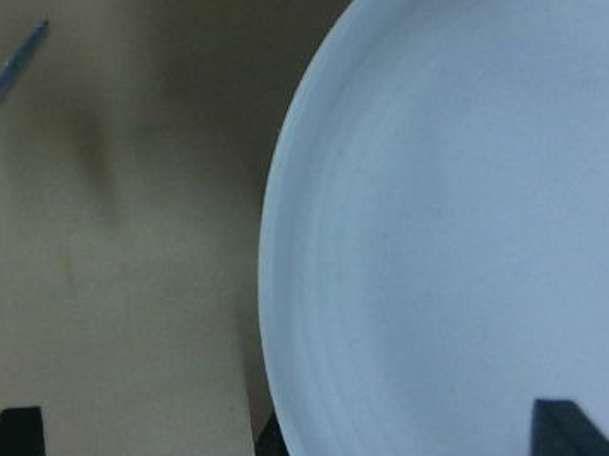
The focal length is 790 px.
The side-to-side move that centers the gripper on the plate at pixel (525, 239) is 7 centimetres right.
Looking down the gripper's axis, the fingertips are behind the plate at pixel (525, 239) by 6 centimetres.
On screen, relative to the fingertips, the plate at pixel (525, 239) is higher.
